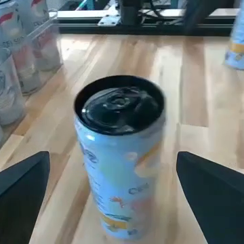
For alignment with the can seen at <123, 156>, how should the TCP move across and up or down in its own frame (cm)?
0.4 cm to the right; 0.0 cm up
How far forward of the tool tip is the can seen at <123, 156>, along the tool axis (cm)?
0.6 cm
